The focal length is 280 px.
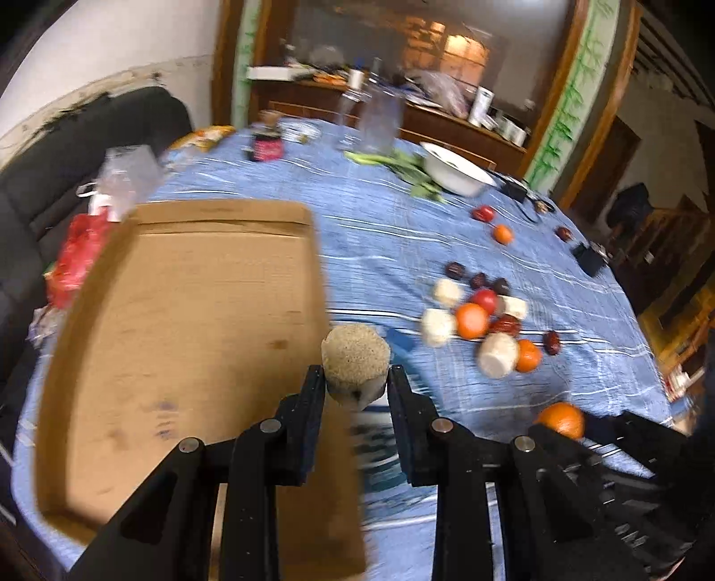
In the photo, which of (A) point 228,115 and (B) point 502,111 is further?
(A) point 228,115

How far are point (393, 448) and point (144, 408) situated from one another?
0.175 m

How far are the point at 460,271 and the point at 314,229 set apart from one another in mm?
163

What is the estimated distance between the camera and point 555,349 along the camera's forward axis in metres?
0.245

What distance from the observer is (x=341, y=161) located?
454 millimetres

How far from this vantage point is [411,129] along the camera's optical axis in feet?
2.853

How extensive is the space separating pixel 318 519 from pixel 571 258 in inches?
23.79

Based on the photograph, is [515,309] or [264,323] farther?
[515,309]

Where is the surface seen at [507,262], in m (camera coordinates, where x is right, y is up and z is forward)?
(0.210, 0.054, 0.339)

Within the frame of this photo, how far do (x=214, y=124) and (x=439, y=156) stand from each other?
51.49 inches

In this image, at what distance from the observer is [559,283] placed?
0.357m

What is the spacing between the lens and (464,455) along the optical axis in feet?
0.208

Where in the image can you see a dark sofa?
(67,157)

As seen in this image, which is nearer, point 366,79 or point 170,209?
point 170,209

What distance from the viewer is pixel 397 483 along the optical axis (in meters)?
0.151

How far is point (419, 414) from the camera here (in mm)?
87

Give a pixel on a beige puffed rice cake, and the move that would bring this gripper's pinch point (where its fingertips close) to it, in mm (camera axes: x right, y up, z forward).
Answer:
[355,364], offset (0, 8, -17)

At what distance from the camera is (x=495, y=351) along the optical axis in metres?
0.207

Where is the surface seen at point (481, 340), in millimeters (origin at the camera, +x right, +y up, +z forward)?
(121, -38, 244)

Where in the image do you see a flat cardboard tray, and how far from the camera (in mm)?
(188,331), 183 mm
